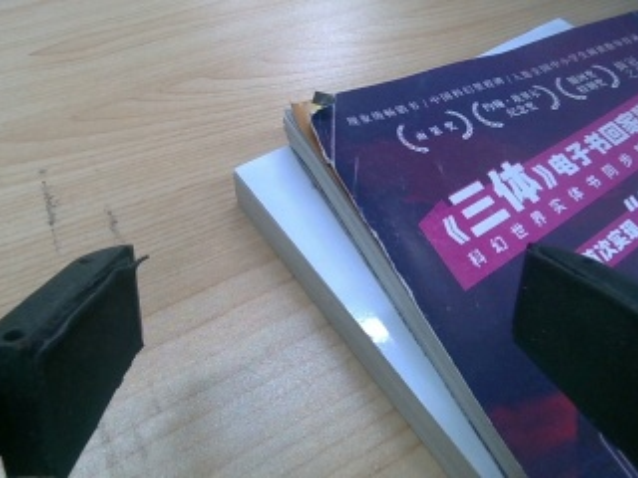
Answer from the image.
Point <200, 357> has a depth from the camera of 13.2 cm.
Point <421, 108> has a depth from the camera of 16.3 cm.
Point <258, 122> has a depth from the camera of 19.0 cm.
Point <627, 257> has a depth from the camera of 14.1 cm.
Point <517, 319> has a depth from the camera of 10.9 cm.
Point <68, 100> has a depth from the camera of 18.6 cm.
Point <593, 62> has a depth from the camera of 19.6 cm.
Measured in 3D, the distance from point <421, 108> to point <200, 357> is 11.7 cm.
